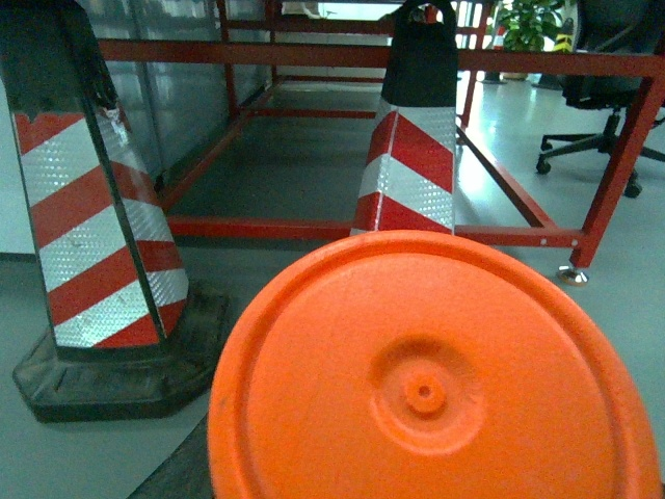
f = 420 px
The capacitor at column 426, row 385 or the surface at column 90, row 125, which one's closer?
the capacitor at column 426, row 385
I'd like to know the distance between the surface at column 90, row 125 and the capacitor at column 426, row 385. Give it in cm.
around 67.6 centimeters
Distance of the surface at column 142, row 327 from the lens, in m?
around 0.737 meters
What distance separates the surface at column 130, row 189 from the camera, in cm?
around 67.7 centimeters
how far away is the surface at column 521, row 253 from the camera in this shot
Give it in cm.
around 127.1 centimeters
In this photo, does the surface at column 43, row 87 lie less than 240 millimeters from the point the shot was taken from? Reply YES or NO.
NO
